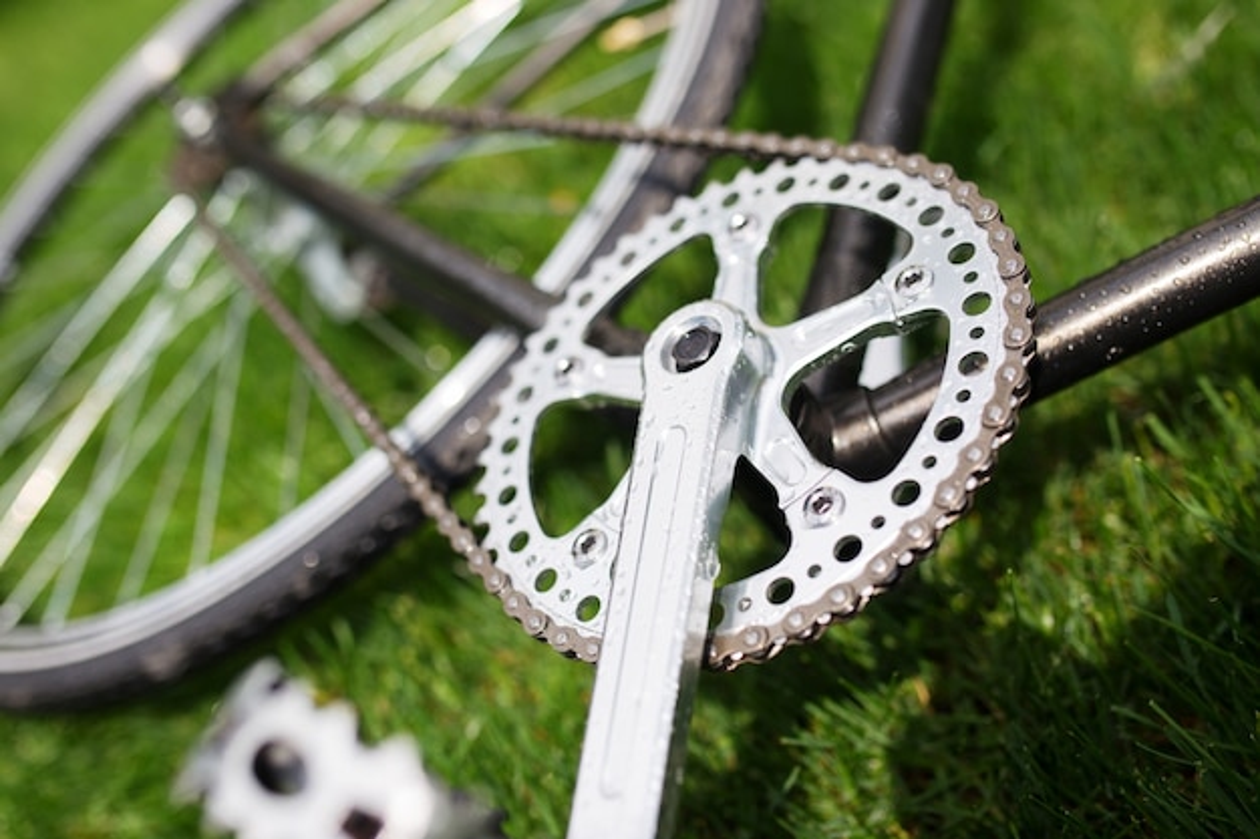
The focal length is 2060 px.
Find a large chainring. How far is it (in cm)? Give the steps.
Position in the image: (804, 485)
Opposite edges: (502, 594), (1013, 236)
Span in the image = sqrt((1013 - 502)^2 + (594 - 236)^2) = 624 px
True span: about 19.7 cm
Distance from the camera = focal length * true span / span in the image = 2060 * 19.7 / 624 = 65.0 cm
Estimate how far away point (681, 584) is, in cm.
60.9
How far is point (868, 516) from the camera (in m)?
0.615
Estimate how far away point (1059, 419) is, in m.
0.819
